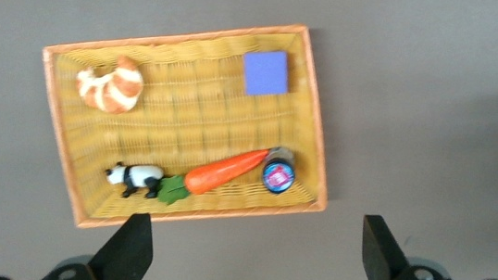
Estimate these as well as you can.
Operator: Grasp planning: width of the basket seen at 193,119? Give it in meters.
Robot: 0.278m
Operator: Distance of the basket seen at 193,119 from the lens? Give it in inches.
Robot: 23.4in
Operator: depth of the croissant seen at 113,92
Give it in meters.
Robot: 0.544m
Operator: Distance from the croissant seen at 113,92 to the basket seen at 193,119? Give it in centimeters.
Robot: 13.0cm
